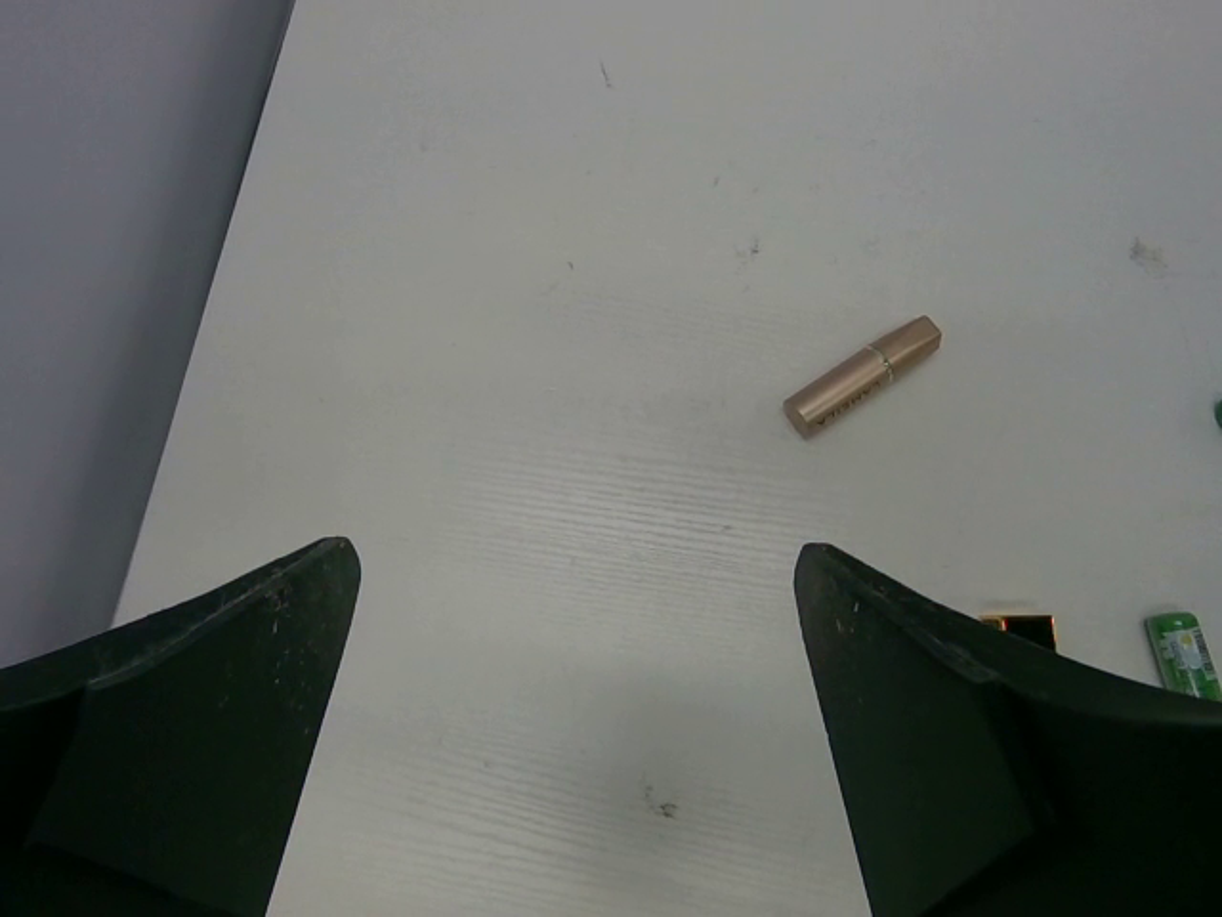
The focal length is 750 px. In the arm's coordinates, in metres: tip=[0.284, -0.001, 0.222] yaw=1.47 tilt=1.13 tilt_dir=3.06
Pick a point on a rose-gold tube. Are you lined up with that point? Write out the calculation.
Rose-gold tube: pixel (898, 352)
Where the gripper would land, going straight down: (618, 613)
Gap right in the picture ~ 0.133 m
Gap up in the picture ~ 0.119 m
Picture right, in the arm's axes = (cos(yaw), sin(yaw)) = (cos(1.47), sin(1.47)) = (0.101, 0.995)
Picture up, in the arm's axes = (-sin(yaw), cos(yaw)) = (-0.995, 0.101)
Move = gap right * picture right + gap up * picture up = 0.133 * (0.101, 0.995) + 0.119 * (-0.995, 0.101) = (-0.105, 0.144) m
Target = tip + move = (0.284, -0.001) + (-0.105, 0.144) = (0.179, 0.143) m
Length of the move = sqrt((-0.105)**2 + 0.144**2) = 0.178 m
Lined up (within 0.02 m)? 0.178 >= 0.02, so no
